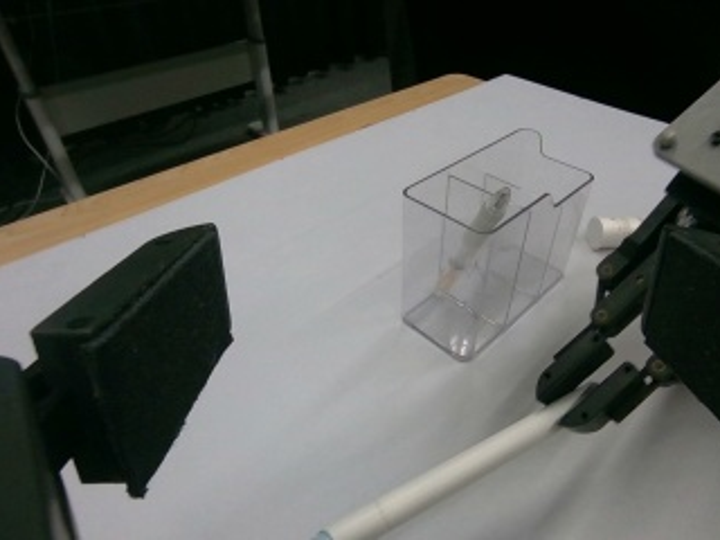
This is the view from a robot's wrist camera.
| pixel <689, 365> range from camera (meters) | 0.083 |
| depth to pixel <289, 28> (meters) | 2.370 |
| camera depth of pixel <221, 376> (meters) | 0.312 |
| deeper object, pixel <651, 381> vs pixel <140, 201> | pixel <140, 201> |
